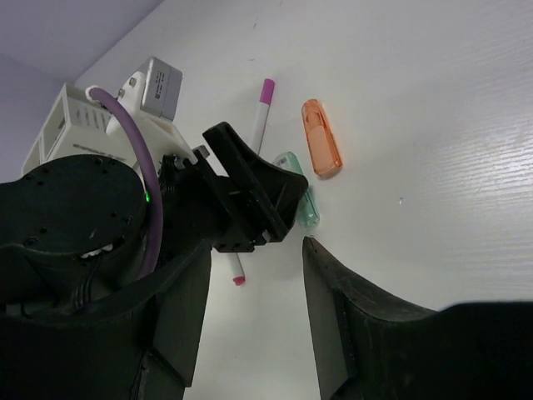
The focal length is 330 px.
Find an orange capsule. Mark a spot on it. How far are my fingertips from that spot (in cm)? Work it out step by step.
Where the fingertips would meet: pixel (256, 245), depth ≈ 14.9 cm
Orange capsule: pixel (326, 160), depth ≈ 30.3 cm
Ahead = object depth - fingertip depth = 30.3 - 14.9 = 15.4 cm
Right of the fingertips ≈ 5.9 cm
Down from the fingertips ≈ -5.8 cm
Total distance = √(ahead² + right² + down²) = √(15.4² + 5.9² + (-5.8)²) = 17.5 cm
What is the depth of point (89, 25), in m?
0.718
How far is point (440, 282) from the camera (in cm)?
23.7
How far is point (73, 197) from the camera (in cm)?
13.8
